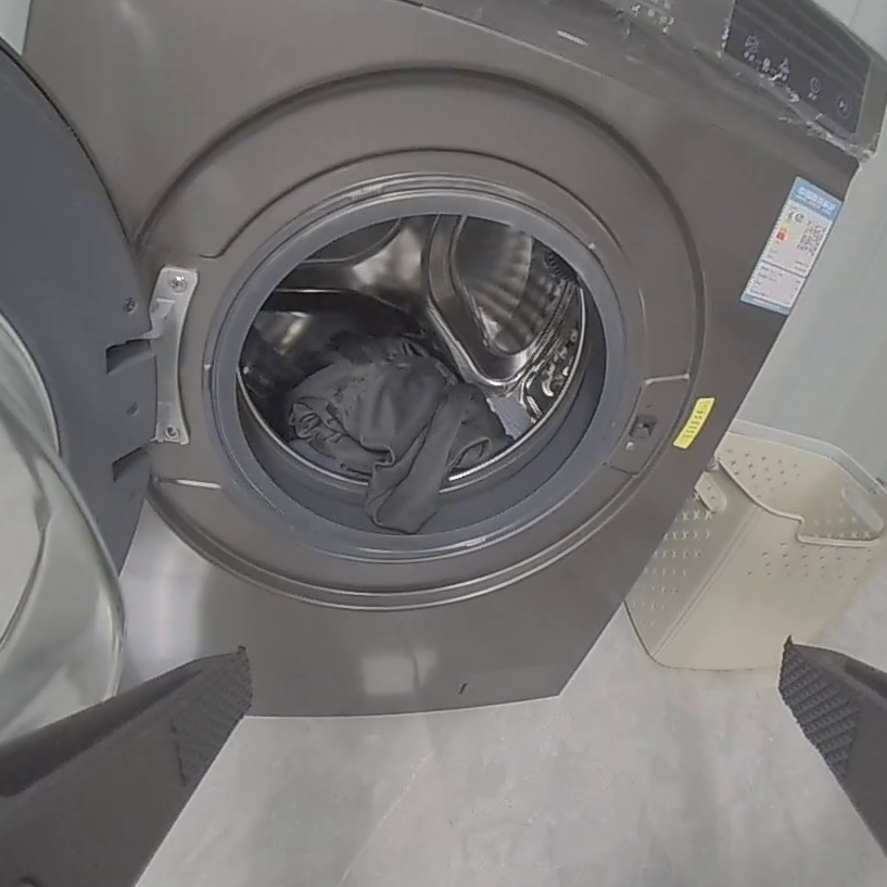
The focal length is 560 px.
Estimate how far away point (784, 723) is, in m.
0.771
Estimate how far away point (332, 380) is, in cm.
55.5
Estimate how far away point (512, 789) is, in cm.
58.2
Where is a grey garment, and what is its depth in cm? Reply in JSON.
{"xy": [385, 407], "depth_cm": 52.4}
